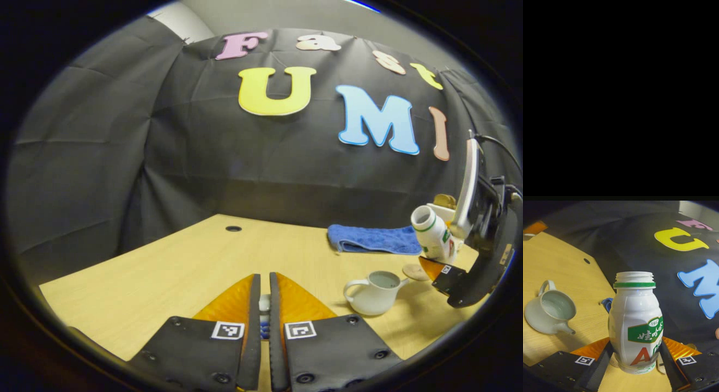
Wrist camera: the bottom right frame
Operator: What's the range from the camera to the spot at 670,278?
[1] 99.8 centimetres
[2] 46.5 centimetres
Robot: 2
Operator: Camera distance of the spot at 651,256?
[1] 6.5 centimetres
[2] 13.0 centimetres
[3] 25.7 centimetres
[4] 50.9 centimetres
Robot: 4
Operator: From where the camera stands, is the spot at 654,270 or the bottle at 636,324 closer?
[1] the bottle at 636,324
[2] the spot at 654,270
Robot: 1
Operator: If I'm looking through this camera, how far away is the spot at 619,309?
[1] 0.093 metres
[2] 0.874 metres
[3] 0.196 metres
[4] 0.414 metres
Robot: 1
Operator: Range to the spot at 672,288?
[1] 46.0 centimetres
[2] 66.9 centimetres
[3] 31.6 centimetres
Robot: 1
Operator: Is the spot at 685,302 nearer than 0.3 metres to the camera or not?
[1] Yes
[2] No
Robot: 2
